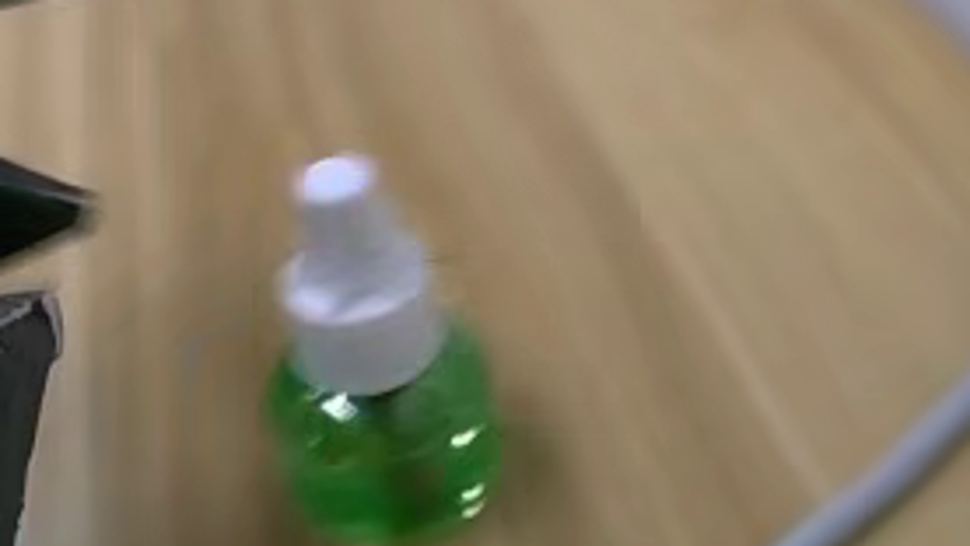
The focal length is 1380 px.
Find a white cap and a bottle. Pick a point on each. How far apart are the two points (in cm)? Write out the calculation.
White cap: at (358, 281), depth ≈ 23.6 cm
Bottle: at (383, 404), depth ≈ 25.3 cm
Difference across the image ≈ 2.4 cm
Depth difference = 25.3 − 23.6 = 1.7 cm
Straight-line distance = √(difference across the image² + depth difference²) = √(2.4² + 1.7²) = 2.9 cm
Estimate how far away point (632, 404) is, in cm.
29.9
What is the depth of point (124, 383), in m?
0.320
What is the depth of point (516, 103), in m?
0.396
